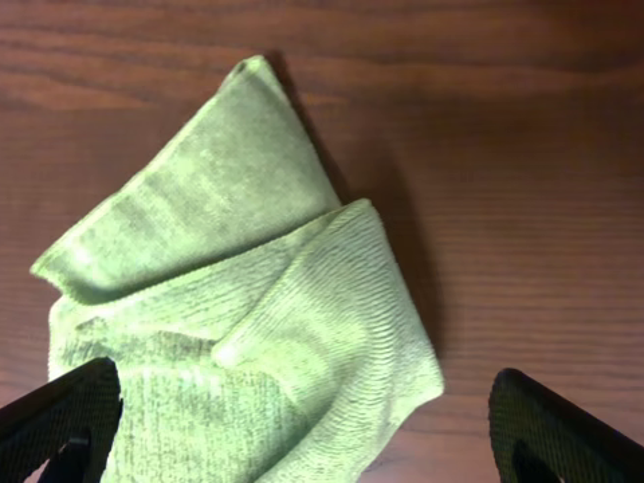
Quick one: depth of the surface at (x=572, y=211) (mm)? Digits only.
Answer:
216
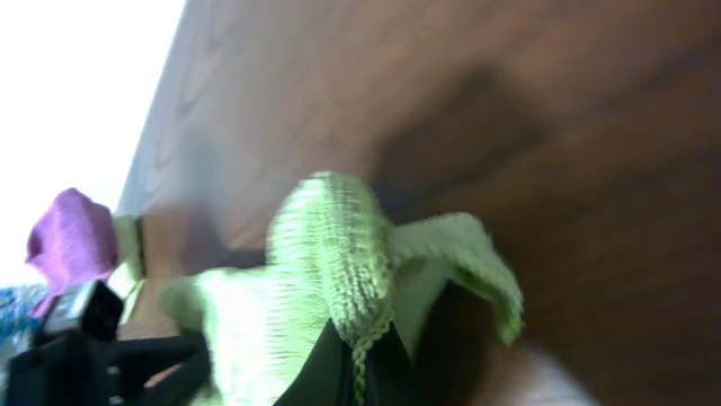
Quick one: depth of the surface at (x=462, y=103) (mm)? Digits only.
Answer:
115
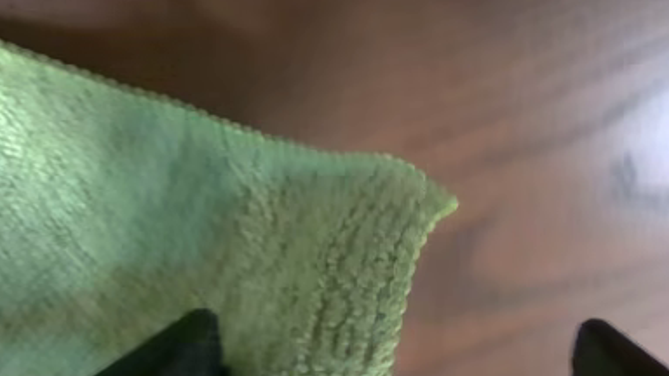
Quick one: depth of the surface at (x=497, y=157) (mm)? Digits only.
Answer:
177
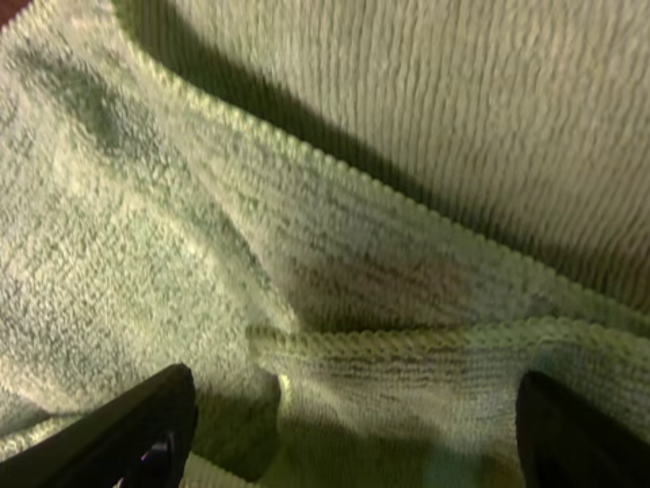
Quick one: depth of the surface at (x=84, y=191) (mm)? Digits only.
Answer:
131
